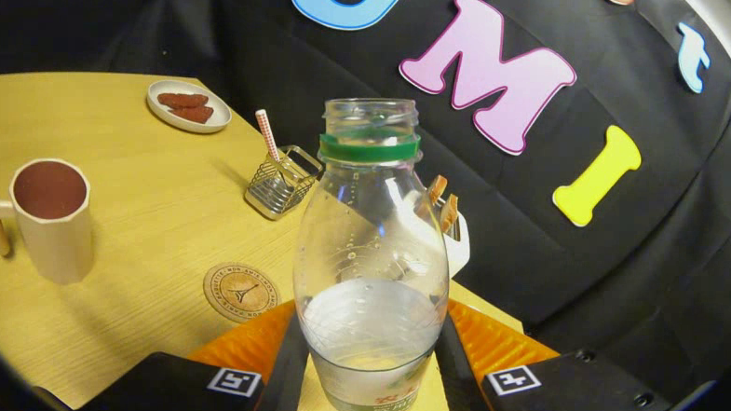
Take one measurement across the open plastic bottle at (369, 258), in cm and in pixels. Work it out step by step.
Actual size ≈ 5.2 cm
Edge pixels: (295, 258), (446, 258)
Size in pixels = 446 - 295 = 151 px
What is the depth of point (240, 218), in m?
0.439
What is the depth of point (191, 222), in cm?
36.6
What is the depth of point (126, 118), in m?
0.443
